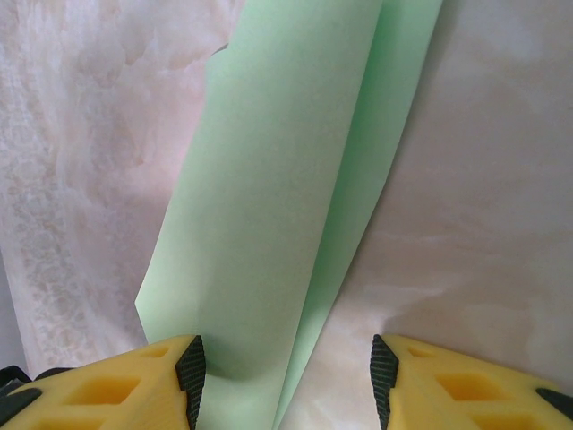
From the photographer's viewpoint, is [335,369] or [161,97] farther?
[161,97]

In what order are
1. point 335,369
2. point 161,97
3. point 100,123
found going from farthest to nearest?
point 100,123
point 161,97
point 335,369

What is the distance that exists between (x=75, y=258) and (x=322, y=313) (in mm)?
233

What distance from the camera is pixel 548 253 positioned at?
6.5 centimetres

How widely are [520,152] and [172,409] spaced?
0.278 ft

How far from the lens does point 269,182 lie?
105 mm

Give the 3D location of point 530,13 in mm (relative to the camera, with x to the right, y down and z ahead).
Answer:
(42, -35, 60)

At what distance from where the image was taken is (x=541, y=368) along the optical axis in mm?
69

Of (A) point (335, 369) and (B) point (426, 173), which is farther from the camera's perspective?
(A) point (335, 369)

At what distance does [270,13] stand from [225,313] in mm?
89

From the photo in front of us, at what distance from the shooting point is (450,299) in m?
0.079

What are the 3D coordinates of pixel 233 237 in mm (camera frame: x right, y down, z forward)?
(-17, 6, 115)

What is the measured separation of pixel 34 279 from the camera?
381 millimetres

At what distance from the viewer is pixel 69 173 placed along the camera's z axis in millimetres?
239

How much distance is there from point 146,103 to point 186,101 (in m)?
0.031

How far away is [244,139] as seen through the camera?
0.108 metres

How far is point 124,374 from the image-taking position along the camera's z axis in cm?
7.1

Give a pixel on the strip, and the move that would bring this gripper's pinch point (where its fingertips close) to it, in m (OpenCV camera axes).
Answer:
(277, 197), offset (-0.003, -0.042, 0.011)
